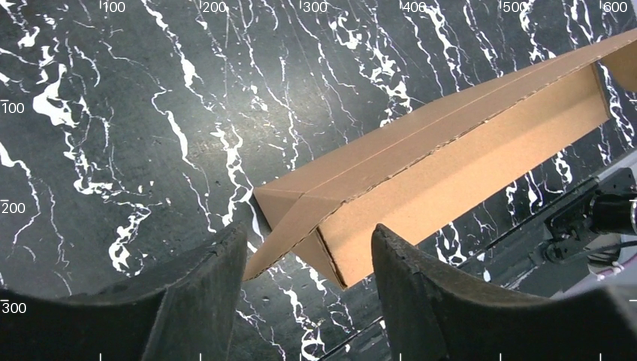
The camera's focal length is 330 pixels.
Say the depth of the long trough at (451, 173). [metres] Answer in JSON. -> {"estimate_m": 0.209}
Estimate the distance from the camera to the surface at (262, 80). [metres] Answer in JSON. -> {"estimate_m": 0.354}
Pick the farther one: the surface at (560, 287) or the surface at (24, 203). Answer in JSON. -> {"estimate": "surface at (560, 287)"}
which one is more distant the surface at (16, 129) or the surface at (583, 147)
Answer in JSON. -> {"estimate": "surface at (583, 147)"}
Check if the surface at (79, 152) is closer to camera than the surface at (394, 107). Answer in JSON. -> {"estimate": true}
